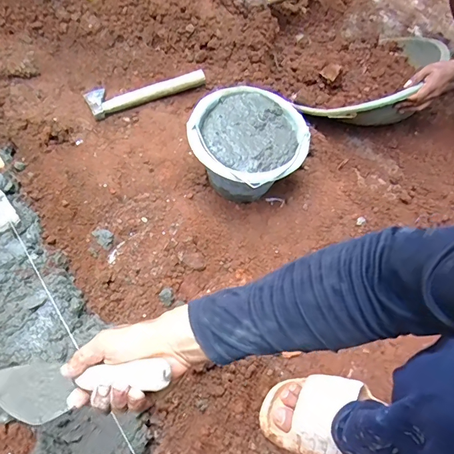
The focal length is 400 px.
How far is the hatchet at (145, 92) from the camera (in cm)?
106.6
